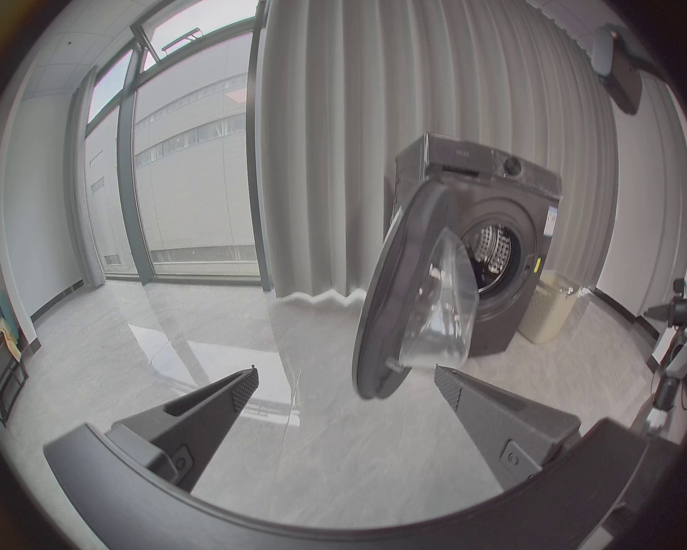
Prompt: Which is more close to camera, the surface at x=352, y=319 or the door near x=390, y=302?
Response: The door near x=390, y=302.

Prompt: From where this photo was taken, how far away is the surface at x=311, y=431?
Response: 0.50 meters.

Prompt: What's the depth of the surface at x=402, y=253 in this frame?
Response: 0.21 meters.

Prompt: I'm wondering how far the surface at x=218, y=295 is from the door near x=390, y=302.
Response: 1.47 meters.

